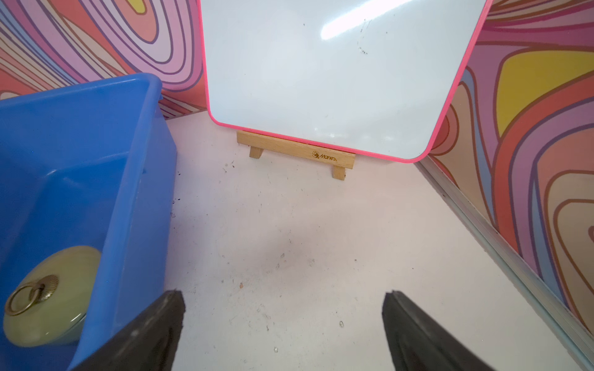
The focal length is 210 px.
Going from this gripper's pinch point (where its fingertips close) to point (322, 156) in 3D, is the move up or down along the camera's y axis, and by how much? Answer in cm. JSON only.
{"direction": "up", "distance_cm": 9.1}

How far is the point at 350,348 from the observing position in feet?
0.74

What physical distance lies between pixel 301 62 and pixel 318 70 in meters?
0.03

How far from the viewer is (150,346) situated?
0.07 m

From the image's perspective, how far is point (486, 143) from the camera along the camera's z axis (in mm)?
322

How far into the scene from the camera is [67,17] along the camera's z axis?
1.174 feet

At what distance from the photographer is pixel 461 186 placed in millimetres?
377

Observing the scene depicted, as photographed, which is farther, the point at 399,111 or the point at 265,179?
the point at 265,179

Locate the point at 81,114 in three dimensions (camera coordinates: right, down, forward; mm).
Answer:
(-351, -113, 354)

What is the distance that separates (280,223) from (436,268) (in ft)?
0.70

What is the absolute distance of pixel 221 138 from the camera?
0.43 metres

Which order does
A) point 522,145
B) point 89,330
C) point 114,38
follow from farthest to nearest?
point 114,38, point 522,145, point 89,330

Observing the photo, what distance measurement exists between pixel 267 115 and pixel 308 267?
0.22m

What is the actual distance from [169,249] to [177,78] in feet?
1.17

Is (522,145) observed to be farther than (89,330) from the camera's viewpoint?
Yes

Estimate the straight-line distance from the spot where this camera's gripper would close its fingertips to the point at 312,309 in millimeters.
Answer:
179

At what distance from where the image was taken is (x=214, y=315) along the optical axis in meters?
0.25

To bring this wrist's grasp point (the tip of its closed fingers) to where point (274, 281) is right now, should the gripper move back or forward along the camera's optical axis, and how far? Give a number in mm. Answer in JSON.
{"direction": "forward", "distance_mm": 174}

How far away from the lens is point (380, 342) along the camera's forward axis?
0.23m

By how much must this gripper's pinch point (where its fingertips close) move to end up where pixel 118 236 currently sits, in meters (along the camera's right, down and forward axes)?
(-0.147, -0.009, 0.085)

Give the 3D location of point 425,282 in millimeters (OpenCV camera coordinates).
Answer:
(172, 113, 258)

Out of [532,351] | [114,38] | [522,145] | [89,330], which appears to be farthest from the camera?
[114,38]

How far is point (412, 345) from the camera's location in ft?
0.26

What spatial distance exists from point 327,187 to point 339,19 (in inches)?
8.42

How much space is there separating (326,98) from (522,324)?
1.101ft

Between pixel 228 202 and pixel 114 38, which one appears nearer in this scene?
pixel 228 202

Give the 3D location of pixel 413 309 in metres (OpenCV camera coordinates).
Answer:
(0.049, 0.045, 0.080)
